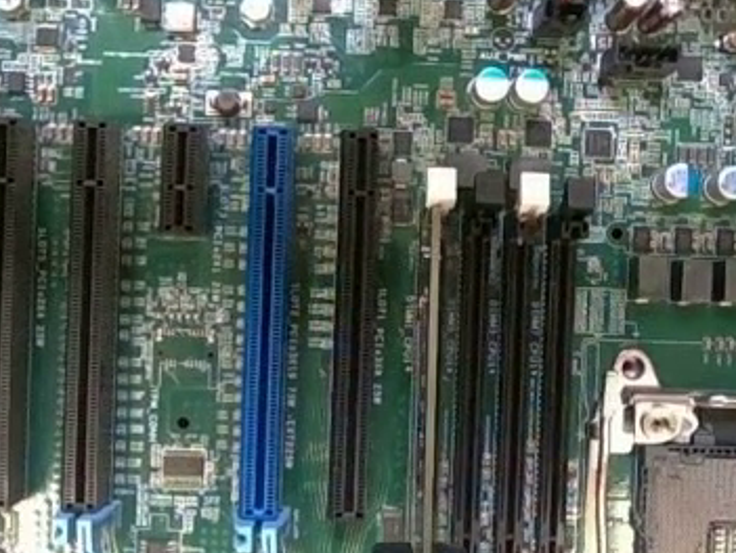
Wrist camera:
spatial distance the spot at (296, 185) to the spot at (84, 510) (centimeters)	9.0
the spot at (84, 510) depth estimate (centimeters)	18.5
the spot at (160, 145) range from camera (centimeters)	19.9
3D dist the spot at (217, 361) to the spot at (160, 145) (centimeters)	5.4
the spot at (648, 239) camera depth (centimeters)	20.1
